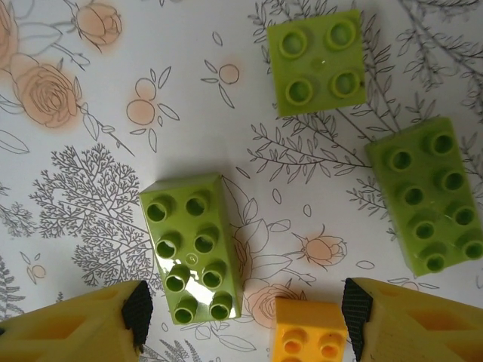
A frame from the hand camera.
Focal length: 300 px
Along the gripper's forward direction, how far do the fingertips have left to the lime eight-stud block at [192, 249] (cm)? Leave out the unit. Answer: 2.9
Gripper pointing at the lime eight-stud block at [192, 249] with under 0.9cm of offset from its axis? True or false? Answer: false
